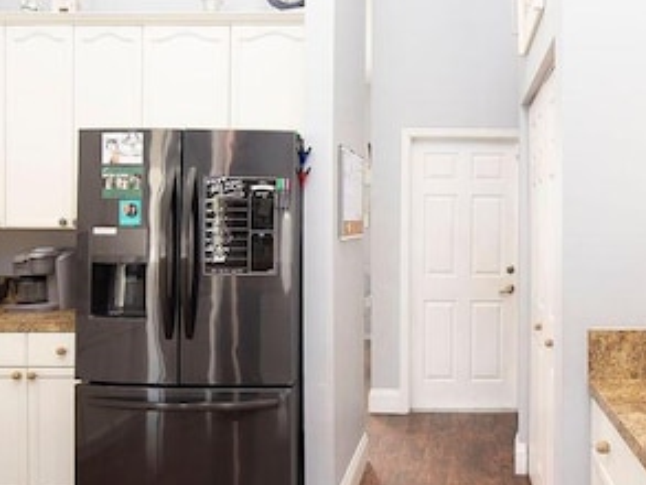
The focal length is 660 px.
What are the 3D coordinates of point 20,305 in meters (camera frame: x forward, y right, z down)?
(3.74, -1.45, 0.32)

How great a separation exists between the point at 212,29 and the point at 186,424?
6.21 ft

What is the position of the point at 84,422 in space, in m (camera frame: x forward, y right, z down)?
(3.05, -0.95, 0.75)

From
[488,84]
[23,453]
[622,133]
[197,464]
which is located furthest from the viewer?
[488,84]

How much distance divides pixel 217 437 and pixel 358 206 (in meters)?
1.41

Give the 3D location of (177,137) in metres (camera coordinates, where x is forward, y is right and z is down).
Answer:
(2.94, -0.56, -0.43)

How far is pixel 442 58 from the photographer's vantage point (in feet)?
16.0

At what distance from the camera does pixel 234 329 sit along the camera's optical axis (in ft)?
9.50

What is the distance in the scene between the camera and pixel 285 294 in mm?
2868

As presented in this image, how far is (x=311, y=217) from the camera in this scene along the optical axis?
10.1 ft

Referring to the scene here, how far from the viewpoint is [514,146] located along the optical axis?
485cm

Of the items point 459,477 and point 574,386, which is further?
point 459,477

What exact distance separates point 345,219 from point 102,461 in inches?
57.5

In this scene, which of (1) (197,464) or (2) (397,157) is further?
(2) (397,157)

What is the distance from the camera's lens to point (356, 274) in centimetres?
361

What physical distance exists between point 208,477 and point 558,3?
2295mm

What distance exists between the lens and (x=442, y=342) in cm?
496

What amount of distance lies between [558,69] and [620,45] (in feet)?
0.63

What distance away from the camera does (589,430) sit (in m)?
1.85

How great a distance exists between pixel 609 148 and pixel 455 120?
312 cm

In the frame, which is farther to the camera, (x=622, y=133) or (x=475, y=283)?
(x=475, y=283)

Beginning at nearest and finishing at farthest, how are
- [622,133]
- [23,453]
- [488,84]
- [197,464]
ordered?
1. [622,133]
2. [197,464]
3. [23,453]
4. [488,84]

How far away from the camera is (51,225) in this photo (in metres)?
3.69
